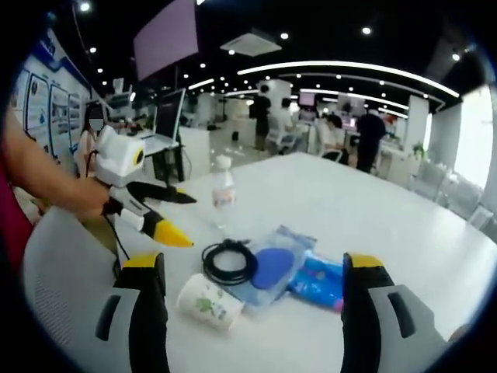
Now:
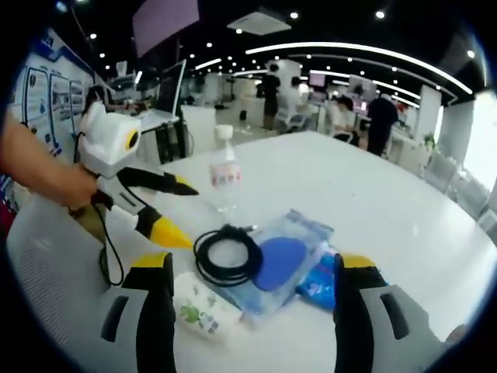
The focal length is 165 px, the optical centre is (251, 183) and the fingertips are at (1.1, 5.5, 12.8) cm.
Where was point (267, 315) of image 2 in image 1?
[263, 307]
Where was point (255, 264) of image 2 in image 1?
[252, 268]
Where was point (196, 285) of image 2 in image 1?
[207, 283]
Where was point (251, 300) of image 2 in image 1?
[250, 296]
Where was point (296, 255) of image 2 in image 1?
[285, 261]
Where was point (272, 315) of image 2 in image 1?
[268, 307]
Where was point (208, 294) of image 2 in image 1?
[217, 289]
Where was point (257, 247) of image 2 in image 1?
[253, 256]
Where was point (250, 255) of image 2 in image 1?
[247, 262]
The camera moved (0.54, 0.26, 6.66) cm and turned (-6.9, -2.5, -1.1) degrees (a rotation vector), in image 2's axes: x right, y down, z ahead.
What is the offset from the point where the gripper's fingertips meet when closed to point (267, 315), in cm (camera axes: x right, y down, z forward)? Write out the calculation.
Same point in image 1: (263, 307)
Lens distortion: noticeable, but triangulation still works here
With the camera's turn undone = (263, 307) rotated by (6.9, 2.5, 1.1) degrees = (267, 279)
Parallax in y = 279 - 315 = -36 px
Pixels from centre = 279 - 183 = 96 px
Depth = (focal length * move down - pixels from centre * move ahead) / parallax = (165 * 0.26 - 96 * 6.66) / (-36) = (42.9 - 639.36) / (-36) = -596.46 / (-36) = 16.6 cm
Right of the camera ~ 2.1 cm
Down from the camera ~ 17.4 cm
Offset = (right, down, depth) - fingertips = (2.1, 17.4, 16.6) - (1.1, 5.5, 12.8) = (1.0, 11.9, 3.8) cm
Would the fingertips close on that exact spot? no
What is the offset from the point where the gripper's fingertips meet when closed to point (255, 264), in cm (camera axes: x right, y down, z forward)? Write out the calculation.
Same point in image 1: (252, 268)
Lens distortion: too large to triangulate
Depth by eye ~ 21.7 cm
Right of the camera ~ 0.6 cm
Down from the camera ~ 11.6 cm
Offset = (right, down, depth) - fingertips = (0.6, 11.6, 21.7) - (1.1, 5.5, 12.8) = (-0.5, 6.1, 8.9) cm
Would the fingertips close on that exact spot? no
